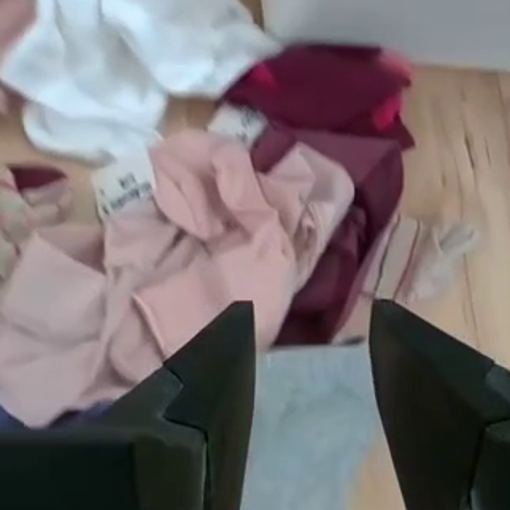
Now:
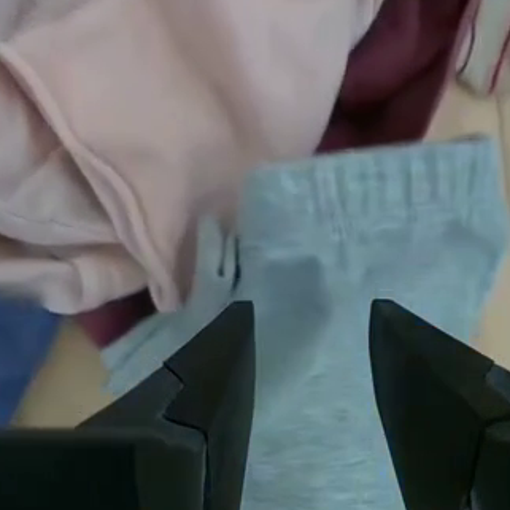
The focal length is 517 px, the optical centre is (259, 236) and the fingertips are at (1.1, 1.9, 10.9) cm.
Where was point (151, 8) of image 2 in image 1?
[198, 278]
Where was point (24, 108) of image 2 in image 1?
[140, 322]
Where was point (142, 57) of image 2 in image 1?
[192, 301]
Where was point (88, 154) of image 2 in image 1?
[166, 346]
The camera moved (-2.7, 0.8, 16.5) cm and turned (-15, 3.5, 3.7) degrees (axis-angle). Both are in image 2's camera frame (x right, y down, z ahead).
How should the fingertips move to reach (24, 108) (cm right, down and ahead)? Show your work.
In image 1: (140, 322)
Lens distortion: small
Without the rotation = (140, 322) rotated by (15, -3.5, -3.7) degrees = (109, 195)
Shift in y = 195 - 108 = 87 px
Pixels from centre = 195 - 236 = -41 px
Depth = (focal length * move down - pixels from centre * move ahead) / shift = (517 * 0.8 - (-41) * 16.5) / 87 = (413.6 - (-676.5)) / 87 = 1090.1 / 87 = 12.5 cm
Right of the camera = (x - centre x) * depth / focal length = (24 - 259) * 12.5 / 517 = -5.7 cm
Down from the camera = (y - centre y) * depth / focal length = (108 - 236) * 12.5 / 517 = -3.1 cm
Offset = (right, down, depth) - fingertips = (-5.7, -3.1, 12.5) - (1.1, 1.9, 10.9) = (-6.8, -5.0, 1.6) cm
Would the fingertips close on that exact spot? no
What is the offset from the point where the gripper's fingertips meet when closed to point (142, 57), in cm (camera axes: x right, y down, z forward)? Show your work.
In image 1: (192, 301)
Lens distortion: small
Without the rotation = (192, 301) rotated by (15, -3.5, -3.7) degrees = (159, 170)
Shift in y = 170 - 57 = 113 px
Pixels from centre = 170 - 236 = -66 px
Depth = (focal length * move down - pixels from centre * move ahead) / shift = (517 * 0.8 - (-66) * 16.5) / 113 = (413.6 - (-1089)) / 113 = 1502.6 / 113 = 13.3 cm
Right of the camera = (x - centre x) * depth / focal length = (142 - 259) * 13.3 / 517 = -3.0 cm
Down from the camera = (y - centre y) * depth / focal length = (57 - 236) * 13.3 / 517 = -4.6 cm
Offset = (right, down, depth) - fingertips = (-3.0, -4.6, 13.3) - (1.1, 1.9, 10.9) = (-4.1, -6.5, 2.4) cm
Would the fingertips close on that exact spot? no
